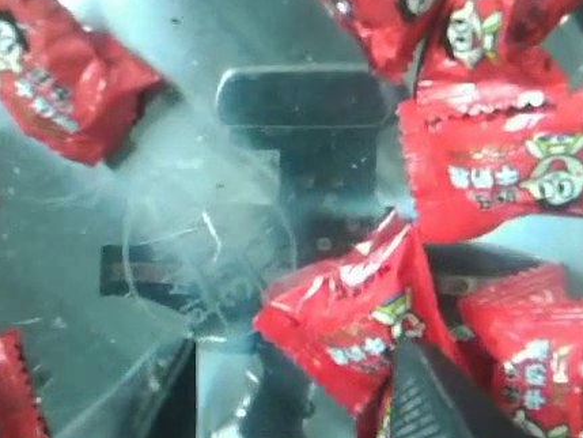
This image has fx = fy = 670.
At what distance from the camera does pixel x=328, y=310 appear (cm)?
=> 13.2 centimetres, roughly.
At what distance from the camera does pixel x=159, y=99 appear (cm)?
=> 14.3 centimetres, roughly.
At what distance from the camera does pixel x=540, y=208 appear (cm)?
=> 12.5 centimetres, roughly.
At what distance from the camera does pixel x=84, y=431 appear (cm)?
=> 8.3 centimetres, roughly.
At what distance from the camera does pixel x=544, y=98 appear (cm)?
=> 12.0 centimetres, roughly.
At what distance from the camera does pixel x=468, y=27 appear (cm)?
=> 11.9 centimetres, roughly.
